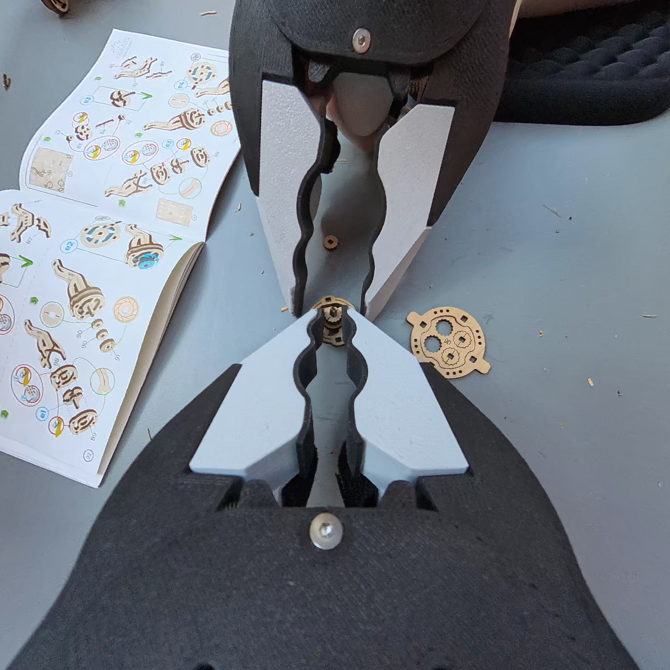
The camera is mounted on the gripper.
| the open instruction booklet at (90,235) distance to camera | 6.7 inches |
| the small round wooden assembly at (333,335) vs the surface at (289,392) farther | the small round wooden assembly at (333,335) |
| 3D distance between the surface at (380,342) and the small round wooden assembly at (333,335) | 2.4 inches |
